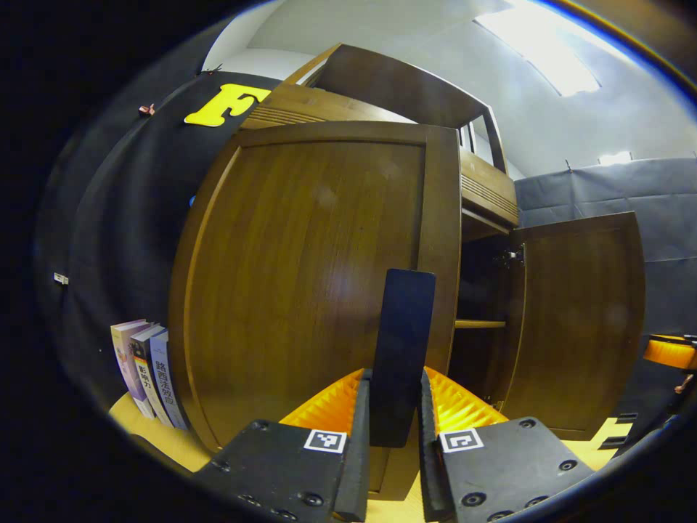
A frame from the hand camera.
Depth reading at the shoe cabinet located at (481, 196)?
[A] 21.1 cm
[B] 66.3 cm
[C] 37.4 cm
C
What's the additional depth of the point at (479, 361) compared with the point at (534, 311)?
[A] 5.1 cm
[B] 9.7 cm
B
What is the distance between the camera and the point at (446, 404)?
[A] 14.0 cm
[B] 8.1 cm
B
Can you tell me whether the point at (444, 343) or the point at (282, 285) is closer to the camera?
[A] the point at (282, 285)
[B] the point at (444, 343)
B
